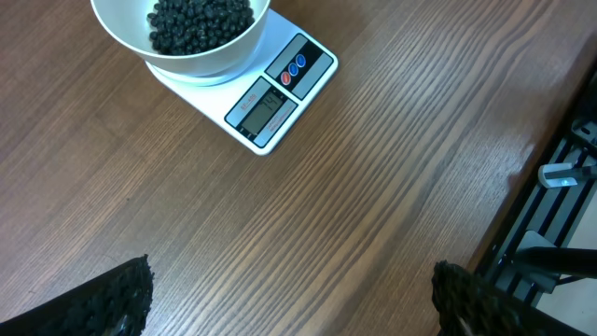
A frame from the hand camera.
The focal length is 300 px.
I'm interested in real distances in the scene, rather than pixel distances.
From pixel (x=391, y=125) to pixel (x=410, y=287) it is 18 cm.
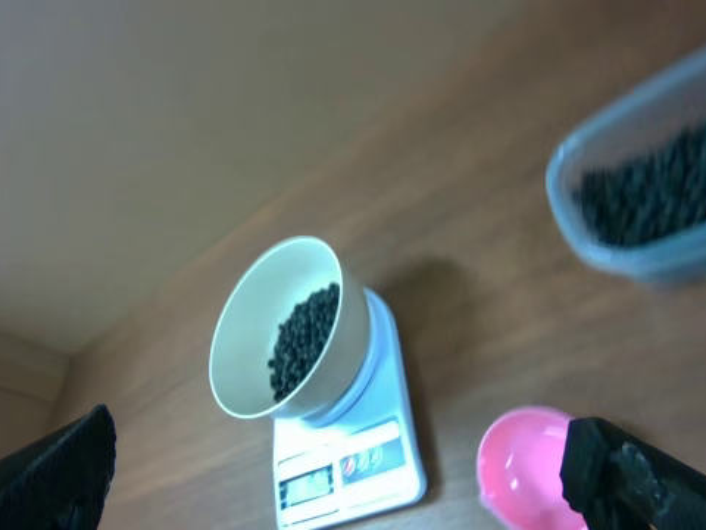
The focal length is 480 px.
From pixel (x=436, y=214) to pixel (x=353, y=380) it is 19 cm.
